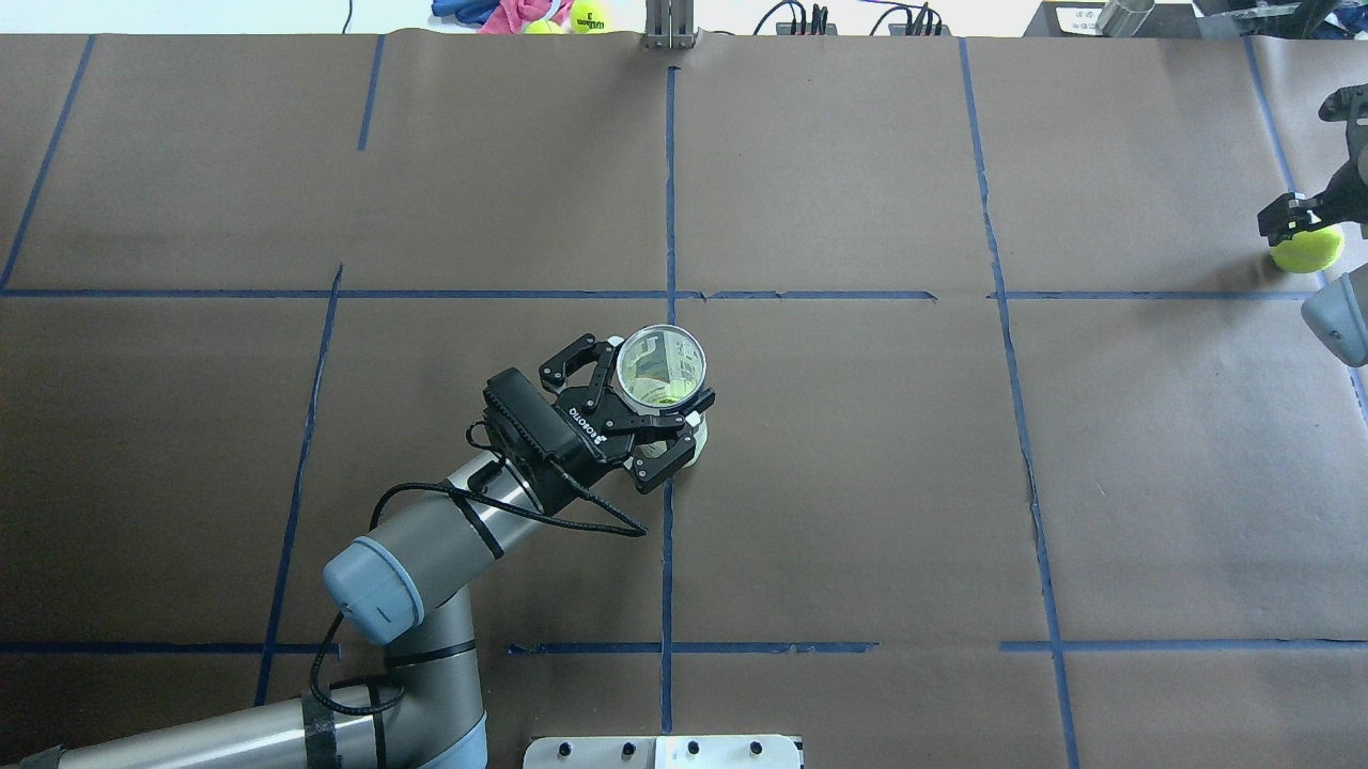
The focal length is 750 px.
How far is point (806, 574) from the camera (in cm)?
78.4
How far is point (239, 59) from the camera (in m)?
1.024
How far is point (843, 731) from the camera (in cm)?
73.2
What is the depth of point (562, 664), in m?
0.749
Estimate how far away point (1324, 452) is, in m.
0.834
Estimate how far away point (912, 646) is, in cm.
76.0
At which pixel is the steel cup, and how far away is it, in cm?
(1118, 18), 107.8 cm
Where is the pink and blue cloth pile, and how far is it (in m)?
(492, 16), 1.162 m
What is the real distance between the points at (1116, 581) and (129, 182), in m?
1.252
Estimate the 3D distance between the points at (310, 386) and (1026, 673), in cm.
82.9
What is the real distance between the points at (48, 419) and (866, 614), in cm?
91.7
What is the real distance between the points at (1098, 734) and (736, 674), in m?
0.356
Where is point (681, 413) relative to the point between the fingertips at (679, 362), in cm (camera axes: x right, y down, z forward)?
0.2, 4.4, -3.8
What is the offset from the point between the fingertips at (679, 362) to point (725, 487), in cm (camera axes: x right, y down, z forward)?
4.9, 13.3, 15.3
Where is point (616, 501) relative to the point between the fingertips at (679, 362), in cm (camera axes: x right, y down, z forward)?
-7.0, 14.7, 14.9
